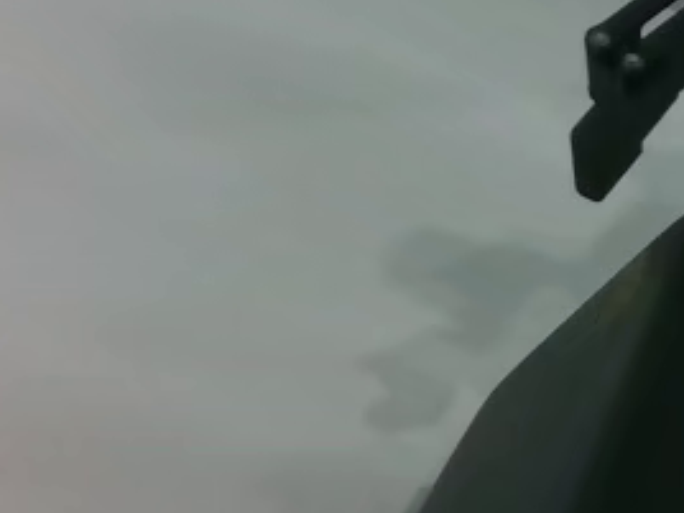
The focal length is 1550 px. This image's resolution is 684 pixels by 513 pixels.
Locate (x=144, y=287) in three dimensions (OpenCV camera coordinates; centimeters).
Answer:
(-4.8, 0.8, 38.9)

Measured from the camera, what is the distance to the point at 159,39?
55.7cm

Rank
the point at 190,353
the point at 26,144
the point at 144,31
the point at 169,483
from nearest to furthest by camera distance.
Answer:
the point at 169,483 → the point at 190,353 → the point at 26,144 → the point at 144,31

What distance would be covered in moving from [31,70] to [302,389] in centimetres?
18.8

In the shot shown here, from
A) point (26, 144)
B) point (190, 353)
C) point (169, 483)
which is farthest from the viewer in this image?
point (26, 144)

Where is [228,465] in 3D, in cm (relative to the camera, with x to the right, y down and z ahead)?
(-2.3, 4.4, 32.6)

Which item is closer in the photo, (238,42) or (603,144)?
(603,144)

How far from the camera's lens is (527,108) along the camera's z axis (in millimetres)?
586

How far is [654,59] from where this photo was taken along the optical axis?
33.5cm

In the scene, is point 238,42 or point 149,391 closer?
point 149,391

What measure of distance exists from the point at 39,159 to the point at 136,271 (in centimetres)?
6.5

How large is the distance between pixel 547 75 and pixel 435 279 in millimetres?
224

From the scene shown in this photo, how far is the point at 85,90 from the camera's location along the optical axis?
499 mm

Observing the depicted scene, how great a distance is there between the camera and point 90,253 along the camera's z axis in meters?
0.40

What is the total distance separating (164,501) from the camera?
0.31 metres

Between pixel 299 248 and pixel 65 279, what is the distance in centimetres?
7.1

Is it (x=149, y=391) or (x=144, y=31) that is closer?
(x=149, y=391)

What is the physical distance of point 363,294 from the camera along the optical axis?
411 mm

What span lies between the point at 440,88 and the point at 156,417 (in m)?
0.28

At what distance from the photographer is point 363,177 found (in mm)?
485

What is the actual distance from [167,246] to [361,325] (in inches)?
2.22

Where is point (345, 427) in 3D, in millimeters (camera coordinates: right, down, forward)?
(1, 38, 349)

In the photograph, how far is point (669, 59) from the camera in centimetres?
33.8
